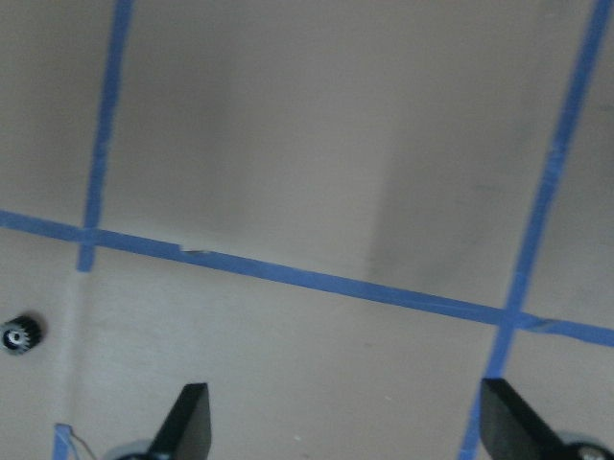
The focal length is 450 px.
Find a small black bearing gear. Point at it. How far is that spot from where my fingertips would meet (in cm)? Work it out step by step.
Where the fingertips would meet: at (341, 390), depth ≈ 16.0 cm
Small black bearing gear: at (20, 333), depth ≈ 26.8 cm
Forward = object depth - fingertip depth = 26.8 - 16.0 = 10.8 cm
Right of the fingertips ≈ -18.6 cm
Down from the fingertips ≈ 0.5 cm
Total distance = sqrt(forward^2 + right^2 + down^2) = sqrt(10.8^2 + (-18.6)^2 + 0.5^2) = 21.5 cm
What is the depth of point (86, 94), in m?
0.247
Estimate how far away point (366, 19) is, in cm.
23.1
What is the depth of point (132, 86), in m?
0.245
